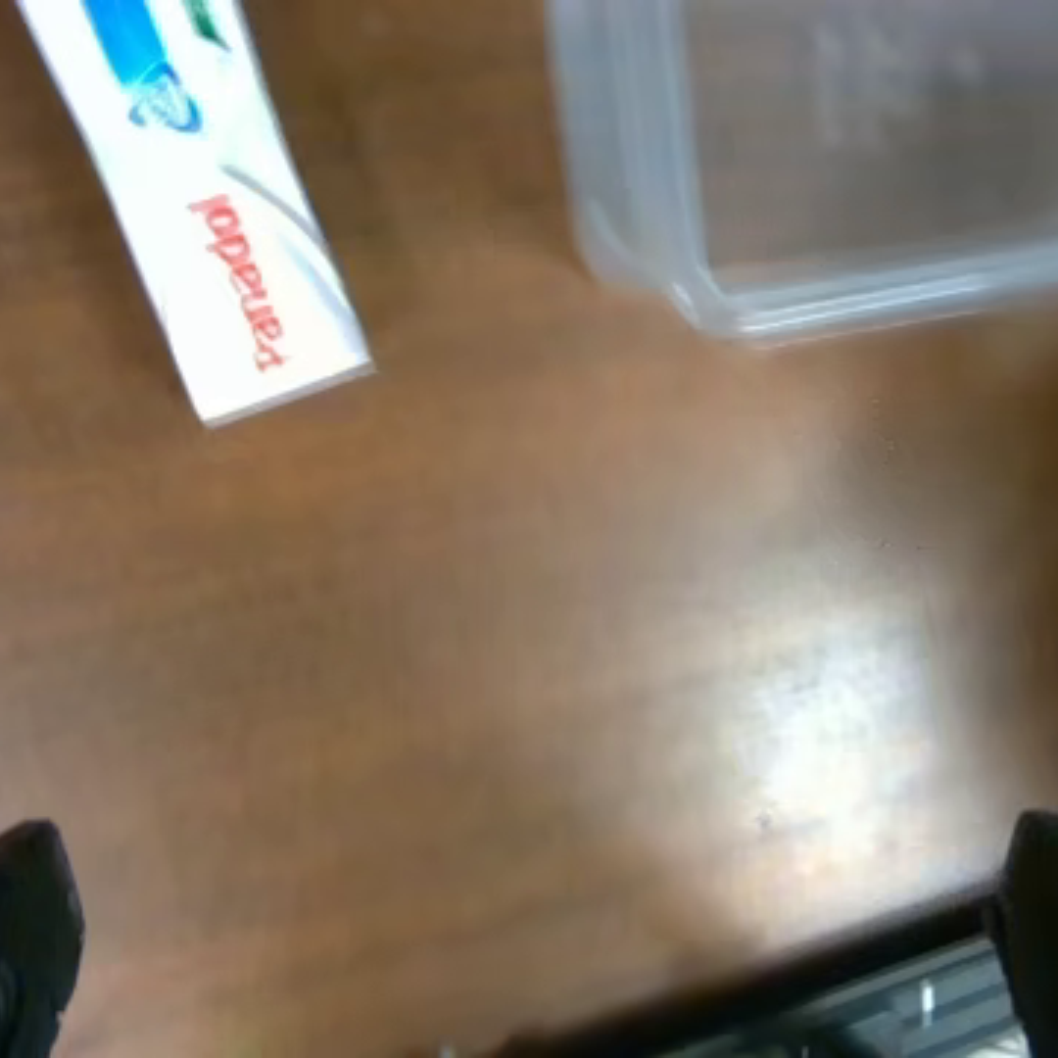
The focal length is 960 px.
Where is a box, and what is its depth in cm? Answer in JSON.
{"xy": [207, 207], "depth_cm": 24.7}
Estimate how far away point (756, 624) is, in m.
0.359
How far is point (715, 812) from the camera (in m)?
0.374
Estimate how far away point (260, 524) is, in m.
0.301
